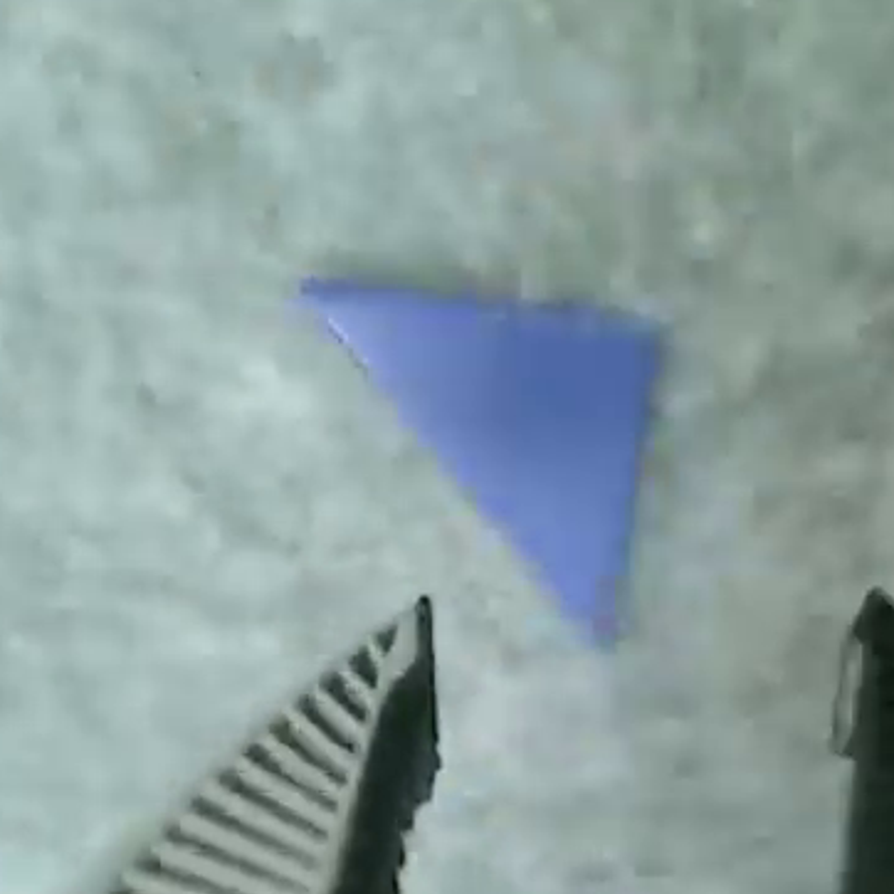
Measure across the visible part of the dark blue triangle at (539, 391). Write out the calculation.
Real span ≈ 3.4 cm
Edges: (446, 470), (629, 316)
Span in pixels = √((629 - 446)² + (470 - 316)²) = 239 px
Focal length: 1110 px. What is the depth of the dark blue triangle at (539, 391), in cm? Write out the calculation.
Depth = focal length · real span / span in pixels = 1110 · 3.4 / 239 = 15.8 cm
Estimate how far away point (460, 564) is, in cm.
16.6
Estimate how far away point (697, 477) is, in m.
0.16
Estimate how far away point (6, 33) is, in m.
0.14
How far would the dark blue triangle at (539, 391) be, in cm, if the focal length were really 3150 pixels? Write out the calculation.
Depth = focal length · real span / span in pixels = 3150 · 3.4 / 239 = 44.8 cm
